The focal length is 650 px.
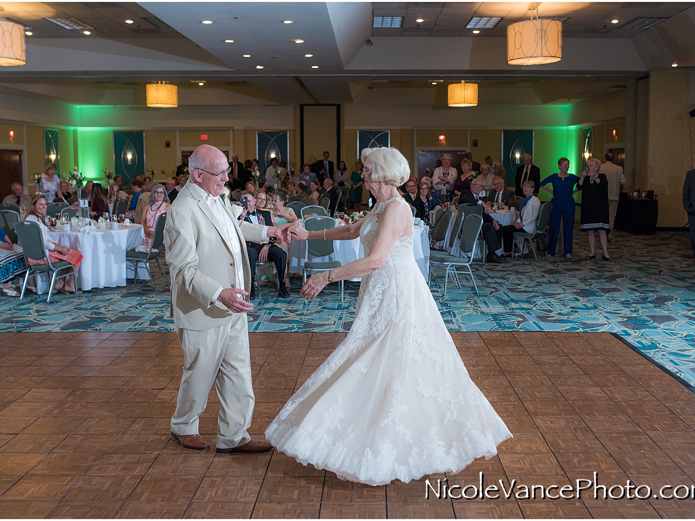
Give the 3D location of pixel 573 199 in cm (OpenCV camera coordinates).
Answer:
(362, -98, 1045)

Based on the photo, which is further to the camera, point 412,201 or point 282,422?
point 412,201

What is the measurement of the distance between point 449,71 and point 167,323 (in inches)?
353

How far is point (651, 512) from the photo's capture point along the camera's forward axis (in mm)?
2768

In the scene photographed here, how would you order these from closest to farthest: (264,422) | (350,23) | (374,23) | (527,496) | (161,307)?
(527,496) → (264,422) → (161,307) → (350,23) → (374,23)

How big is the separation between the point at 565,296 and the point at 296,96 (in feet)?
41.0

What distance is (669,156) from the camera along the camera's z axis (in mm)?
13807

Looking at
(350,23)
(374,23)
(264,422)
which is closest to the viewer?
(264,422)

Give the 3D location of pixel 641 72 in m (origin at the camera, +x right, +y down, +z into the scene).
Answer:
(6.01, -3.85, 13.35)

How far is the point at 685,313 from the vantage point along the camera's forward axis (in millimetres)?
6552

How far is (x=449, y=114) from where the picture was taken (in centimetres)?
2110

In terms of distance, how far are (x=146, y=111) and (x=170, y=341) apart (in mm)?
17249

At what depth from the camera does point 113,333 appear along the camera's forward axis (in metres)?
5.94

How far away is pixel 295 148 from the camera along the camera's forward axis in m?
21.1

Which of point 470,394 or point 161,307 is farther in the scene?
point 161,307

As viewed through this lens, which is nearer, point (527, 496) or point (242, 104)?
point (527, 496)

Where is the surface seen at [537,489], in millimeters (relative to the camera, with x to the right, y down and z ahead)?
(865, 1041, 2972)

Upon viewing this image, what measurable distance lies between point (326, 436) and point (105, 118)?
20.7 meters

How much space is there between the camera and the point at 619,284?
819 cm

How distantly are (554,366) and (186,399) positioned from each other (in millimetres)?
2834

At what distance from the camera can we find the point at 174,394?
4.28m

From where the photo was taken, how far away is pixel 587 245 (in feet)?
40.3

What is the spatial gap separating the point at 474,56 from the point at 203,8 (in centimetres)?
667
